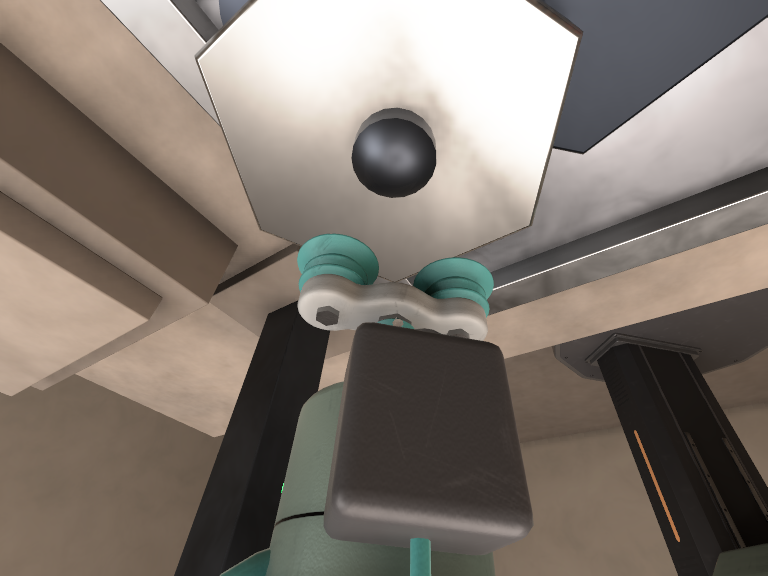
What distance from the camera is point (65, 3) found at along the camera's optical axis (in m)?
0.274

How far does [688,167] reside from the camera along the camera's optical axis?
32.0 centimetres

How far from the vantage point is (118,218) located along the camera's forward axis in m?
0.326

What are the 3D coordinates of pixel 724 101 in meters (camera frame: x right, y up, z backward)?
(0.254, 0.139, -0.282)

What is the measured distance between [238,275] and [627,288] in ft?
1.524

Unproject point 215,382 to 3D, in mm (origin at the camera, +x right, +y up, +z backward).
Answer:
(-301, -169, -675)

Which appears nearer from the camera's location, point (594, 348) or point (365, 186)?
point (365, 186)

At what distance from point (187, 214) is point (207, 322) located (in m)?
0.207

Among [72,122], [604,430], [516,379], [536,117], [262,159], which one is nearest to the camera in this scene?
[536,117]

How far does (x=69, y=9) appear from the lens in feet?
0.908

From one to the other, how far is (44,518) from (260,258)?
1869 millimetres

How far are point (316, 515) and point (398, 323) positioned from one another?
0.042m

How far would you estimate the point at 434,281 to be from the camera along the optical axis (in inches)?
5.88

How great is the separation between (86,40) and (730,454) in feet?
3.953

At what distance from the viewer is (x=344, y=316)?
13.6 centimetres

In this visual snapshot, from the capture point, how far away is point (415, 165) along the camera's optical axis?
0.780 feet

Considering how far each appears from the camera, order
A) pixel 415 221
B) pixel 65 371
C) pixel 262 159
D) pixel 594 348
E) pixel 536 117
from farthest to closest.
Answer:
pixel 594 348
pixel 65 371
pixel 415 221
pixel 262 159
pixel 536 117

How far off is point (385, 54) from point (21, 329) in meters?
0.427

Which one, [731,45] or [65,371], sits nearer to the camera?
[731,45]

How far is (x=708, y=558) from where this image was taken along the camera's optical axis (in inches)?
25.98

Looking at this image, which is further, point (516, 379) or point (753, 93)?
point (516, 379)

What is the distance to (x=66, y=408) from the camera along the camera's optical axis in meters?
1.686

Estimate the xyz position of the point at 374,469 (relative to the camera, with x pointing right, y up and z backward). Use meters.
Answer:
(-0.001, -0.028, -0.058)
